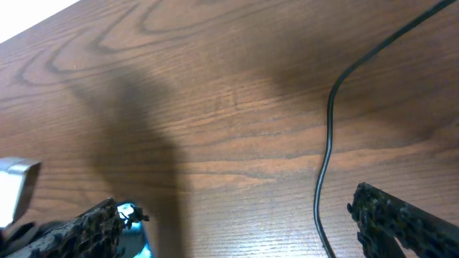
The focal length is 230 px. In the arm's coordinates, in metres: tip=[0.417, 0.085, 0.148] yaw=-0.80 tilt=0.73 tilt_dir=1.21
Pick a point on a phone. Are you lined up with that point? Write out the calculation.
Phone: at (134, 244)
Spot straight below the gripper: (281, 193)
Offset right in the image ≈ -0.121 m
Offset up in the image ≈ -0.044 m
Image right, in the arm's axes = (cos(yaw), sin(yaw)) = (cos(-0.80), sin(-0.80)) = (0.697, -0.717)
Image up, in the arm's axes = (-sin(yaw), cos(yaw)) = (0.717, 0.697)
Move = offset right × image right + offset up × image up = -0.121 × (0.697, -0.717) + (-0.044) × (0.717, 0.697) = (-0.116, 0.056) m
New position = tip + move = (0.417, 0.085) + (-0.116, 0.056) = (0.301, 0.141) m
Length of the move = √((-0.116)² + 0.056²) = 0.129 m
Lined up (within 0.02 m)? 0.129 ≥ 0.02, so no
